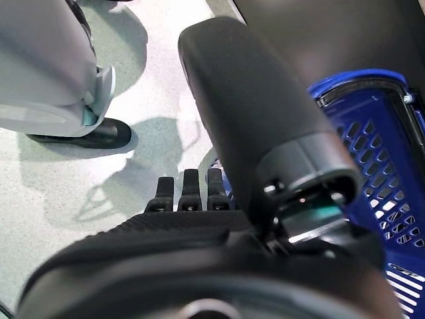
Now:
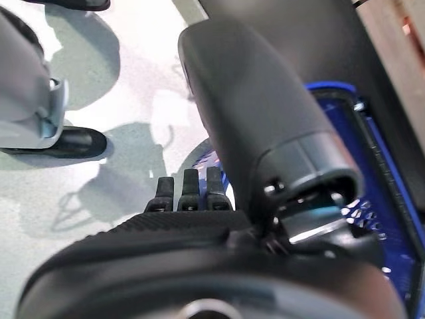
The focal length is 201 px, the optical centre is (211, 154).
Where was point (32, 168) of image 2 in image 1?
[60, 156]
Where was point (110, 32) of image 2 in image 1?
[137, 23]
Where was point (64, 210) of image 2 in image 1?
[89, 200]
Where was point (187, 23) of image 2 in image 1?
[214, 13]
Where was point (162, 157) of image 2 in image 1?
[184, 151]
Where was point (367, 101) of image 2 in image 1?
[417, 93]
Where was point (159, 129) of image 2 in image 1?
[182, 122]
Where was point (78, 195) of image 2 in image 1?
[103, 186]
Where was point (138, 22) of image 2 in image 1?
[165, 13]
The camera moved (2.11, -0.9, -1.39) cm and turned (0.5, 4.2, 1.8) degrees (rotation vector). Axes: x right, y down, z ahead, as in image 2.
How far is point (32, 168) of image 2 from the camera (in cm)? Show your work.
Same point in image 1: (60, 156)
Lens distortion: small
Corrected for the turn = (60, 156) rotated by (-0.5, -4.2, -1.8) degrees = (36, 163)
Shift in y = 163 − 168 = -5 px, too small to triangulate
Estimated depth ≈ 39.8 cm
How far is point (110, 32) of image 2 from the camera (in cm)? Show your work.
Same point in image 1: (137, 23)
Lens distortion: small
Corrected for the turn = (137, 23) rotated by (-0.5, -4.2, -1.8) degrees = (116, 24)
Shift in y = 24 − 32 = -8 px, too small to triangulate
Estimated depth ≈ 46.6 cm
